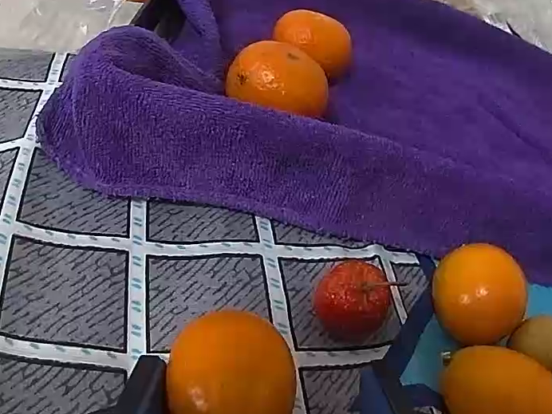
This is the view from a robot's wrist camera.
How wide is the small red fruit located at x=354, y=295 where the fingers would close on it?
0.02m

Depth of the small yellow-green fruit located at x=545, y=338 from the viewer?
0.14m

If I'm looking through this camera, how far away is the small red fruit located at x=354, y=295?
0.14m

